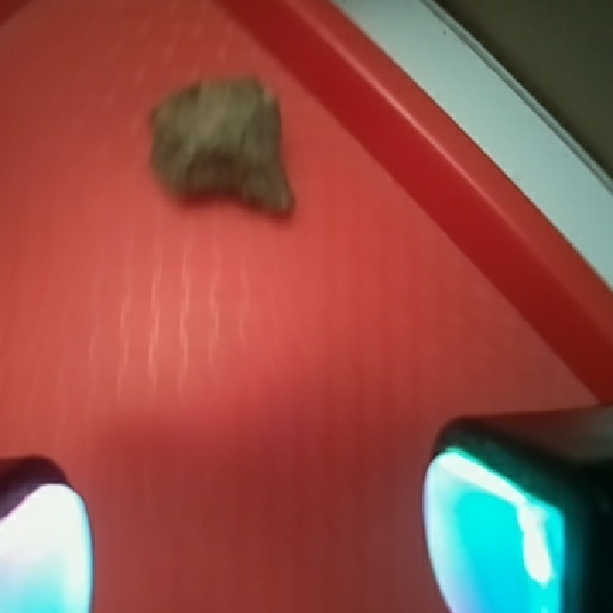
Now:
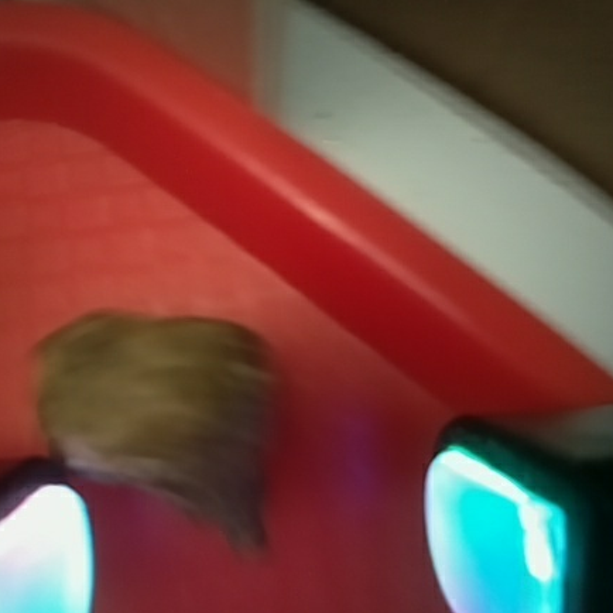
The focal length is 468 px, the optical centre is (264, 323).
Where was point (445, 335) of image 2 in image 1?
[393, 121]
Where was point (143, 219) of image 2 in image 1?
[226, 44]
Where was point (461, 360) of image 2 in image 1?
[400, 138]
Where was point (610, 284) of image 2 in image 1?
[511, 134]
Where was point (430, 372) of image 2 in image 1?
[383, 150]
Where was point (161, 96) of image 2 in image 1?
out of view
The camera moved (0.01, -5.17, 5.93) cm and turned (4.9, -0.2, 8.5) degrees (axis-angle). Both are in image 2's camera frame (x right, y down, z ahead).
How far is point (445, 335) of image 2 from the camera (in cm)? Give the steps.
Match in image 1: (393, 121)
Lens distortion: small
Corrected for the turn = (393, 121) rotated by (-4.9, 0.2, -8.5) degrees = (363, 150)
Shift in y = 150 - 335 = -185 px
Pixels from centre = 150 - 323 = -173 px
Depth = (focal length * move down - pixels from centre * move ahead) / shift = (468 * (-5.17) - (-173) * 5.93) / (-185) = (-2419.56 - (-1025.89)) / (-185) = -1393.67 / (-185) = 7.5 cm
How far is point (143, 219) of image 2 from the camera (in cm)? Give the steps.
Match in image 1: (226, 44)
Lens distortion: too large to triangulate
Depth ~ 8.9 cm
